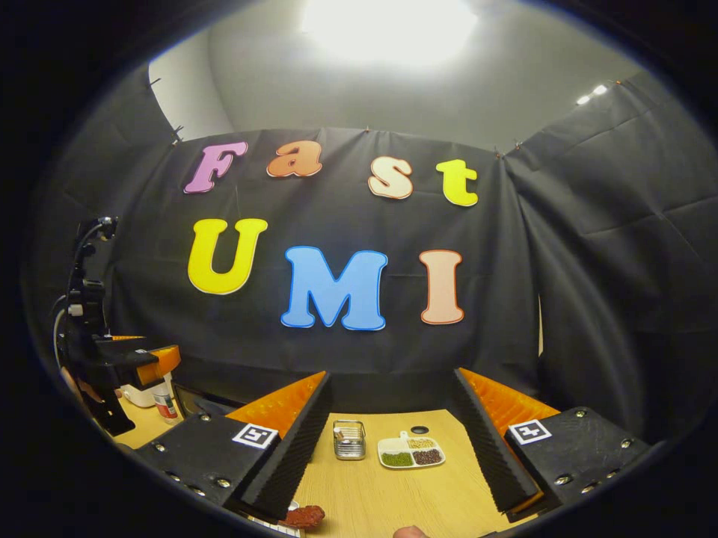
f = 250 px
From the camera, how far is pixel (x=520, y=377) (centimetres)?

64.8 centimetres

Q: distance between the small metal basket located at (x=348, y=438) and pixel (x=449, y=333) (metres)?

0.510 metres

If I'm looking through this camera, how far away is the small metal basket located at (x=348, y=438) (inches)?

16.7 inches

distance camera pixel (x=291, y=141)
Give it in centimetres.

94.1 centimetres

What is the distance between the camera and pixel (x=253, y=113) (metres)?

1.726 metres

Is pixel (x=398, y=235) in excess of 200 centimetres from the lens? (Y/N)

N

